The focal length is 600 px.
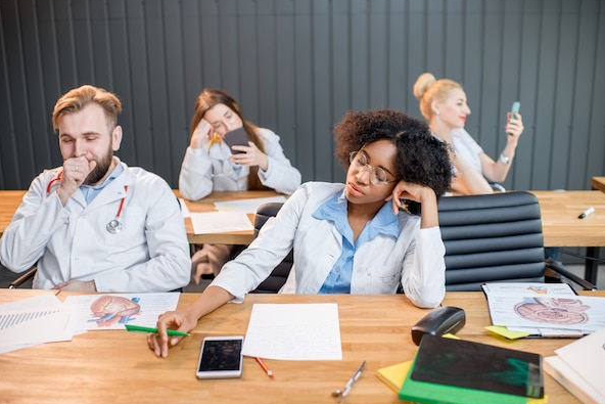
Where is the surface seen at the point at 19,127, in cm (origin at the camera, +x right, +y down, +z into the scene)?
(-223, -59, 475)

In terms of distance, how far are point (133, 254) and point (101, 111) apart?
22.1 inches

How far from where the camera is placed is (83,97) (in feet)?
7.45

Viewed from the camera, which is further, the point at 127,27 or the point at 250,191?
the point at 127,27

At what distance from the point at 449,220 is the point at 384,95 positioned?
2.43m

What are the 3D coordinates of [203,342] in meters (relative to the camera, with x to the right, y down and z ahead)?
(-0.25, 0.36, 1.56)

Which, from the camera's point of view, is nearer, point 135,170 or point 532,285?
point 532,285

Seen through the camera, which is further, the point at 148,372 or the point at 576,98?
the point at 576,98

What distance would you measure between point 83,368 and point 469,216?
1539 mm

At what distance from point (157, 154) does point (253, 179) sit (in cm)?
147

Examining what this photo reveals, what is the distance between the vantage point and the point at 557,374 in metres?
1.39

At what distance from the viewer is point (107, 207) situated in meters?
2.30

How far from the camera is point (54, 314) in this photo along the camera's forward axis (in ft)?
5.72

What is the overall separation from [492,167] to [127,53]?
280 cm

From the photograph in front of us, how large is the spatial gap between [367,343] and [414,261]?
384 mm

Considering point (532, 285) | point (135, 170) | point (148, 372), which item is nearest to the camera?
point (148, 372)

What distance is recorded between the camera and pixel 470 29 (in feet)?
14.7

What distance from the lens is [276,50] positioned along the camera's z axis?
4559 mm

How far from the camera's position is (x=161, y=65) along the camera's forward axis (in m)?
4.60

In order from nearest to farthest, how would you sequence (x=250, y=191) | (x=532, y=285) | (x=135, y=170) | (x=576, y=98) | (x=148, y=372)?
(x=148, y=372) → (x=532, y=285) → (x=135, y=170) → (x=250, y=191) → (x=576, y=98)

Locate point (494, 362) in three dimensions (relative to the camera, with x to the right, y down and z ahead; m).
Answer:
(0.43, 0.36, 1.37)

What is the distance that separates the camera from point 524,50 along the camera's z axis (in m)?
4.48

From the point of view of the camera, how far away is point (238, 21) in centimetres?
452
